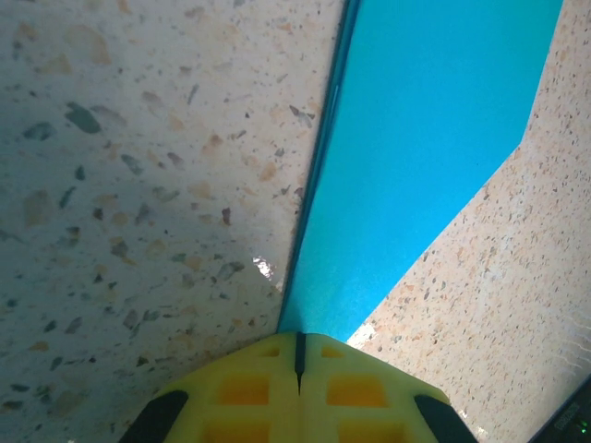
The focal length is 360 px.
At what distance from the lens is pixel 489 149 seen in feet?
0.40

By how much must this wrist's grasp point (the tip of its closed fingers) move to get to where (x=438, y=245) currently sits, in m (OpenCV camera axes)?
(0.047, -0.026, 0.029)

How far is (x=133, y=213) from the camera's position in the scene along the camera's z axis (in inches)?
2.41

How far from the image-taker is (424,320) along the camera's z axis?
0.430 ft

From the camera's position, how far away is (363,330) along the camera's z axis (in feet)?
0.36

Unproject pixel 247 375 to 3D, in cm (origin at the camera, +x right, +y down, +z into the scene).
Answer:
(-0.9, 3.0, 7.0)

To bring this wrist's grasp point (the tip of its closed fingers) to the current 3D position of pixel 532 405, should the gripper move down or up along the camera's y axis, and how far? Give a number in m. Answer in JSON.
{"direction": "down", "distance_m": 0.103}

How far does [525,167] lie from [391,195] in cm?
8.4

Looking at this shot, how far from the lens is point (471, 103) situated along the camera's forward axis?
108mm

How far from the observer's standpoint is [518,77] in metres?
0.12

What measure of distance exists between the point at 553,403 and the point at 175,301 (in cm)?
37.0

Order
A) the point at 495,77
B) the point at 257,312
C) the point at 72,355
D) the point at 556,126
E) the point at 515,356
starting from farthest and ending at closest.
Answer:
the point at 515,356 > the point at 556,126 > the point at 495,77 > the point at 257,312 > the point at 72,355

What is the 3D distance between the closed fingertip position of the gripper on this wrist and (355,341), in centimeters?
2.4

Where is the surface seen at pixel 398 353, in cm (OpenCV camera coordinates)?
(3.7, 4.7, 12.7)

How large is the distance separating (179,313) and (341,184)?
0.149 ft

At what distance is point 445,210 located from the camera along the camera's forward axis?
11.7cm

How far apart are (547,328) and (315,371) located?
227mm

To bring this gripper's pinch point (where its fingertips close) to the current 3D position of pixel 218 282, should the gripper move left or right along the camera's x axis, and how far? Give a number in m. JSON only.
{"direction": "left", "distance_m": 0.017}

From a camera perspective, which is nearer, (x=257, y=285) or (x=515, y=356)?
(x=257, y=285)

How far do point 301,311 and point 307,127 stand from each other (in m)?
0.04

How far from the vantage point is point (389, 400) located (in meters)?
0.06

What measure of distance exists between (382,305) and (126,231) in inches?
3.16

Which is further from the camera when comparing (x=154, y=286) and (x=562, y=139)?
(x=562, y=139)

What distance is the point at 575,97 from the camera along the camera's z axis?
0.15 metres

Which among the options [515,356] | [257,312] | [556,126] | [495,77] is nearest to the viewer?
[257,312]

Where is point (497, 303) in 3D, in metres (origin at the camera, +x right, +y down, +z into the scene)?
(0.095, 0.039, 0.167)

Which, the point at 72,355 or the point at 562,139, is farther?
the point at 562,139
